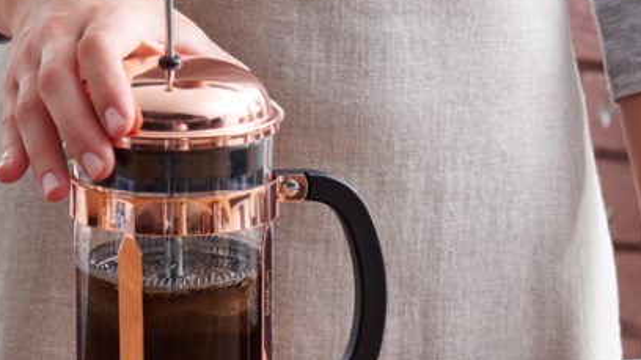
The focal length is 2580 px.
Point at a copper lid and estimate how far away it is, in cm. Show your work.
Location: (200, 106)
Edges: (135, 102), (282, 110)
Size in pixels = √((282 − 135)² + (110 − 102)²) = 147 px
True size ≈ 7.0 cm
Depth = focal length × true size ÷ size in pixels = 2580 × 7.0 ÷ 147 = 122.9 cm
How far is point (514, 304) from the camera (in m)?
1.694
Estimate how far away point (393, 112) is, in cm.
164.9
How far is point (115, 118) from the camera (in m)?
1.222
